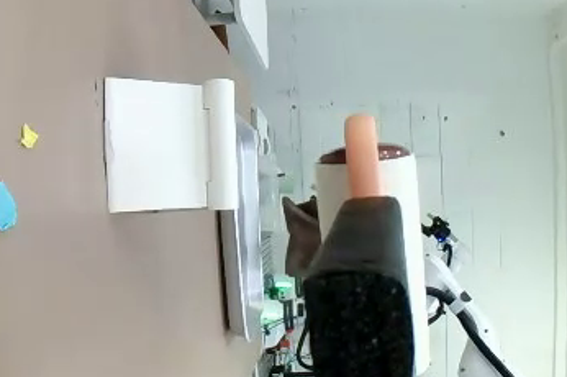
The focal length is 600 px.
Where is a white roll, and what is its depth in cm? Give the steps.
Pixel: (218, 90)
Edges: (217, 79), (223, 208)
Apparent size = √((223 − 217)² + (208 − 79)²) = 129 px
Actual size ≈ 10.6 cm
Depth = focal length × actual size / apparent size = 600 × 10.6 / 129 = 49.3 cm
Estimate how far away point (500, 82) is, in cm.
412.6
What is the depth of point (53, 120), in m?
0.330
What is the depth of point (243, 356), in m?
1.041
